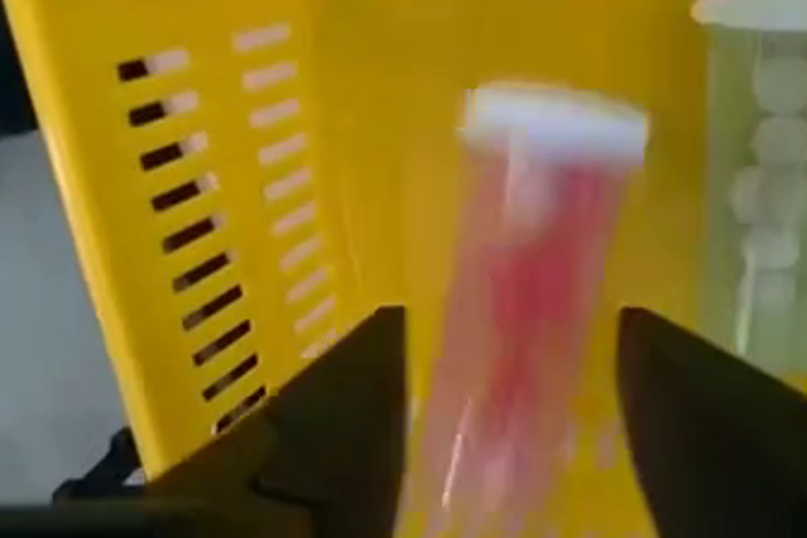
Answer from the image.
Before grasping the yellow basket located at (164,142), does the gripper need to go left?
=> Yes.
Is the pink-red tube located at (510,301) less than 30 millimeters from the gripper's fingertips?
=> Yes.
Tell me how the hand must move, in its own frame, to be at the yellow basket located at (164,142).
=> Left by 56 millimeters, up by 23 millimeters and forward by 24 millimeters.
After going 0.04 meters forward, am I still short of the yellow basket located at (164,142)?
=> No.
